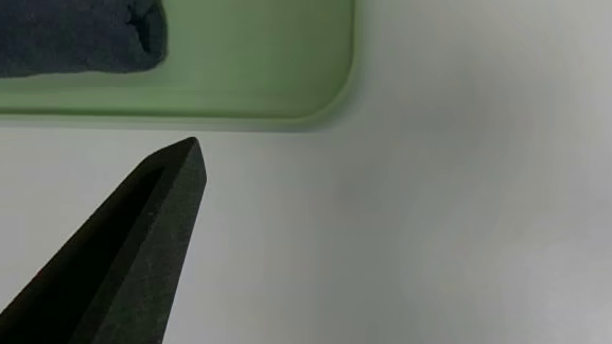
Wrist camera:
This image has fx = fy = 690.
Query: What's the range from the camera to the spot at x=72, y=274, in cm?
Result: 9.5
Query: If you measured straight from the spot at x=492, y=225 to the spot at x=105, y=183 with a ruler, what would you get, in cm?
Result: 20.9
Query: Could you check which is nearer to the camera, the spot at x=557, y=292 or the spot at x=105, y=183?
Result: spot at x=557, y=292
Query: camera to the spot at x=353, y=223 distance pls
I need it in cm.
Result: 34.4
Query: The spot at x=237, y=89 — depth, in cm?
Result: 36.6
